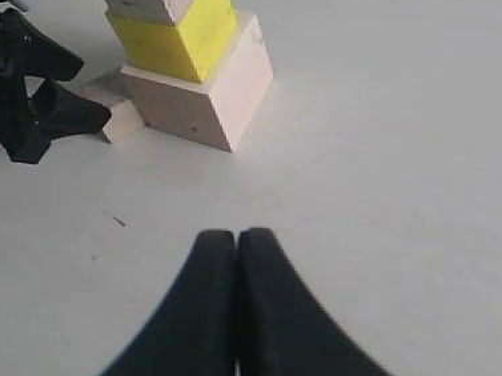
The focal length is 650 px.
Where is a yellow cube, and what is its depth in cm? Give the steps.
Pixel: (184, 51)
Edges: (129, 57), (233, 11)
Apparent size = √((233 - 129)² + (57 - 11)²) = 114 px
Physical size ≈ 8.3 cm
Distance = focal length × physical size / apparent size = 650 × 8.3 / 114 = 47.3 cm
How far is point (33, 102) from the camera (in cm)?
48.0
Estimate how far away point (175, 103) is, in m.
0.500
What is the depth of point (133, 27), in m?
0.444
